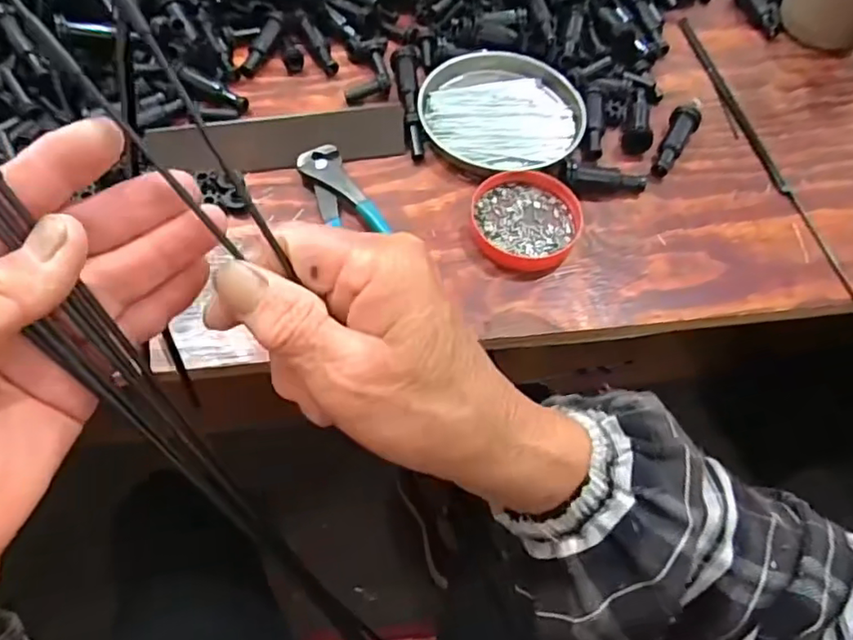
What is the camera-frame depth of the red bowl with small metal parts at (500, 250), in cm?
45.4
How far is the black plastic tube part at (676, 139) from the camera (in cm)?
50.4
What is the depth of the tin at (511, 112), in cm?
50.4
